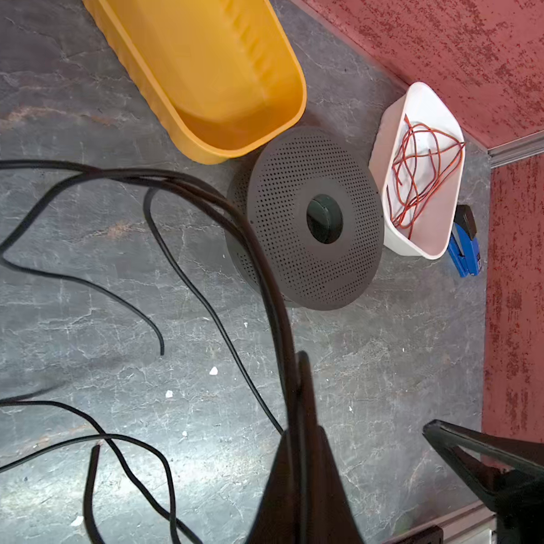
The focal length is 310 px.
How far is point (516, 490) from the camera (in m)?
0.190
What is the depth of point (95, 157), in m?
0.290
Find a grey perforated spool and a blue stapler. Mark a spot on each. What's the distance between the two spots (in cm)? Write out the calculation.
Grey perforated spool: pixel (307, 165), depth: about 34.5 cm
Blue stapler: pixel (464, 252), depth: about 59.0 cm
Gap across the image: about 31.7 cm
Depth gap = 59.0 - 34.5 = 24.5 cm
Total distance = sqrt(gap across the image^2 + depth gap^2) = sqrt(31.7^2 + 24.5^2) = 40.1 cm
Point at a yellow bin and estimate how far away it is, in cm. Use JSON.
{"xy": [207, 57], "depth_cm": 35.3}
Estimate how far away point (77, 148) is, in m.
0.282
